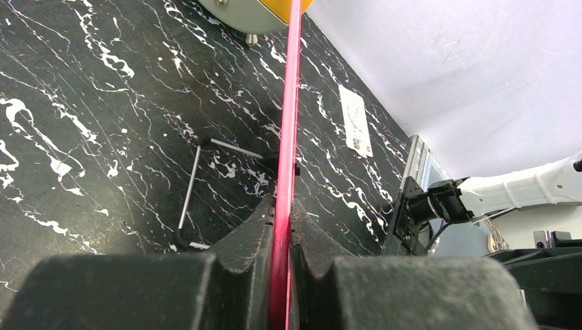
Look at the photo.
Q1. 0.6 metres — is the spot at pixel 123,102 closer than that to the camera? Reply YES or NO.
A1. YES

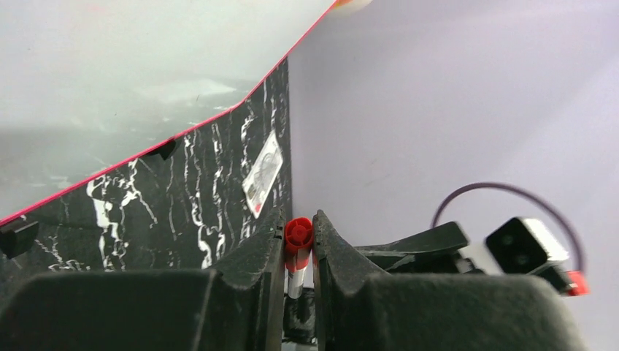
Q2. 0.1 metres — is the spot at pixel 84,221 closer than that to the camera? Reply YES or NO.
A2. NO

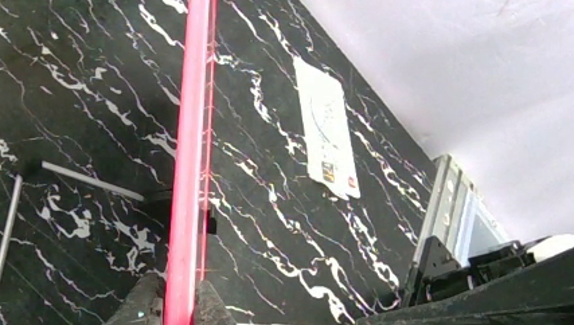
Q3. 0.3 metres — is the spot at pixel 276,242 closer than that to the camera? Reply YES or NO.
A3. NO

